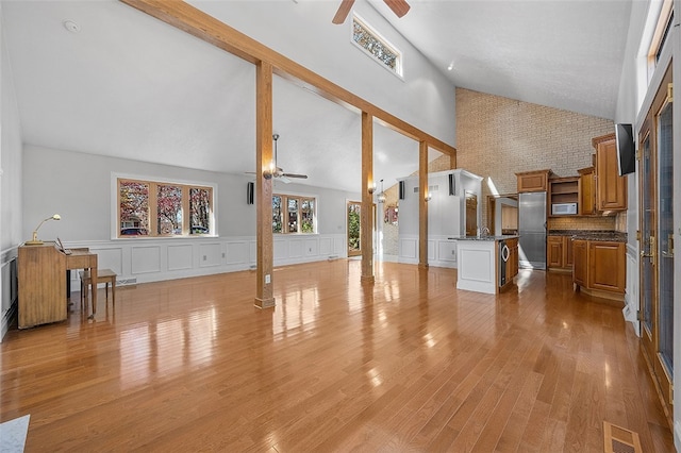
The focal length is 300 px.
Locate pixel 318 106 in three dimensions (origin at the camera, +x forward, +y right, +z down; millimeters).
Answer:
(6352, -462, -2537)

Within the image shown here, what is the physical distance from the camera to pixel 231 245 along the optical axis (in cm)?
779

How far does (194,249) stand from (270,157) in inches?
157

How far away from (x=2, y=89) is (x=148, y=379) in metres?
3.55

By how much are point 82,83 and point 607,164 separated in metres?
7.55

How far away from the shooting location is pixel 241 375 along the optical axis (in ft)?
7.71

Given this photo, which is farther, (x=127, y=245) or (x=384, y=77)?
(x=384, y=77)

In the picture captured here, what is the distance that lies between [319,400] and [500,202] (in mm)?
9670

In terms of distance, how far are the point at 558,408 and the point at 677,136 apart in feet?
5.57

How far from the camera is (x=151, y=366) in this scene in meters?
2.52

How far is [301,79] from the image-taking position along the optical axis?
5070 millimetres

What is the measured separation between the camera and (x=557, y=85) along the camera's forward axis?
637 centimetres

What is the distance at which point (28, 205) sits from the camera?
5.00 m

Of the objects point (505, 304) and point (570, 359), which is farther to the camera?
point (505, 304)

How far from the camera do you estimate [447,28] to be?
619 cm

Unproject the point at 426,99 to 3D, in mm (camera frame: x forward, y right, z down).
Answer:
(8766, 2506, -3720)

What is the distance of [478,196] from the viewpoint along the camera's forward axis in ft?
30.9

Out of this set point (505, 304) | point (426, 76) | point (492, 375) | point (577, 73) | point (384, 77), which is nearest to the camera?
point (492, 375)

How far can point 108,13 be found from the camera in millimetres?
3553

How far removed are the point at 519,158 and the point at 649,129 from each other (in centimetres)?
683

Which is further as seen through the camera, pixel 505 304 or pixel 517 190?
pixel 517 190

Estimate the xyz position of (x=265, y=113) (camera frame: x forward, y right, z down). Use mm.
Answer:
(4266, -1068, -1613)

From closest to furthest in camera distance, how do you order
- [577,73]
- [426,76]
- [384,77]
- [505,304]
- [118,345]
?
[118,345] → [505,304] → [577,73] → [384,77] → [426,76]
